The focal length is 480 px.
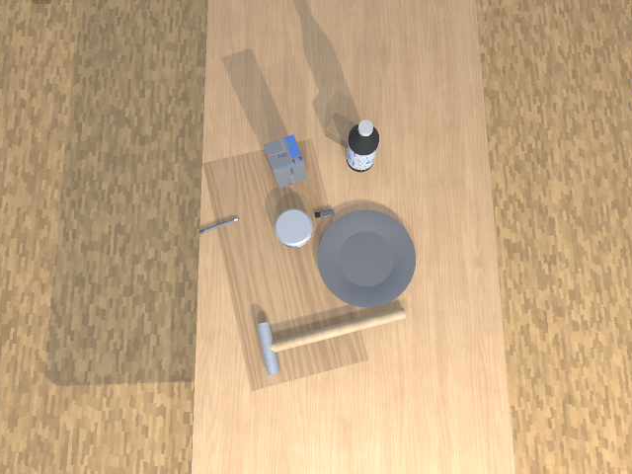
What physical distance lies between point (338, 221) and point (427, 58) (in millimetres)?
481

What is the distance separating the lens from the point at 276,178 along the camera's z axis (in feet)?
3.505

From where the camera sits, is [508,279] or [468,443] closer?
[468,443]

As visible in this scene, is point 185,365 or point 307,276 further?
point 185,365

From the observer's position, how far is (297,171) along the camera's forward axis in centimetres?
107.3

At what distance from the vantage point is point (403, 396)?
1045 millimetres

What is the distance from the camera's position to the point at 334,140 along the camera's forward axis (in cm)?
115.8

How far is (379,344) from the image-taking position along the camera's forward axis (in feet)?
3.505

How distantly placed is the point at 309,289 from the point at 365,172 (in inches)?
12.15

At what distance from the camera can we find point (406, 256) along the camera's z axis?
1.092m

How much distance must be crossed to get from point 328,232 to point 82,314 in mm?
1193

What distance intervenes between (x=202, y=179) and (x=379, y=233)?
0.433 metres

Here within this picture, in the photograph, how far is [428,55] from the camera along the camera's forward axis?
3.938 feet

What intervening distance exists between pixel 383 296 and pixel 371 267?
7.3 cm

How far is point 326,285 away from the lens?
1081 millimetres

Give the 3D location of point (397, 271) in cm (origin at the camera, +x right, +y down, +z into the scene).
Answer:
(18.6, 7.8, 109.0)

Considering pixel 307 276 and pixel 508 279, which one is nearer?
pixel 307 276

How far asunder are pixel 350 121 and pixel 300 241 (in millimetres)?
305

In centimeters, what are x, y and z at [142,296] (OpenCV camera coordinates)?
(-64.4, 22.3, 185.2)

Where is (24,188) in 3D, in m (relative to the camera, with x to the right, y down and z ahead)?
(-1.121, -0.189, 1.947)

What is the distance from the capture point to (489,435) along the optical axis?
40.30 inches
